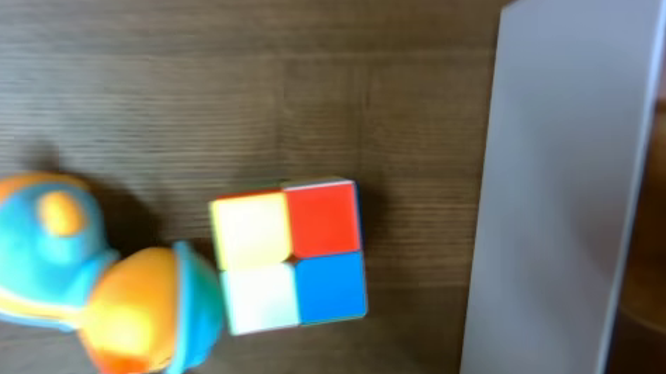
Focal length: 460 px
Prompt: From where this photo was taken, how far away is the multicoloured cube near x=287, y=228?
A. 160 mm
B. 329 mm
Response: A.

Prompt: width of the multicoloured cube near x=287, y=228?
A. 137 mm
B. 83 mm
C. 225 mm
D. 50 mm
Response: D.

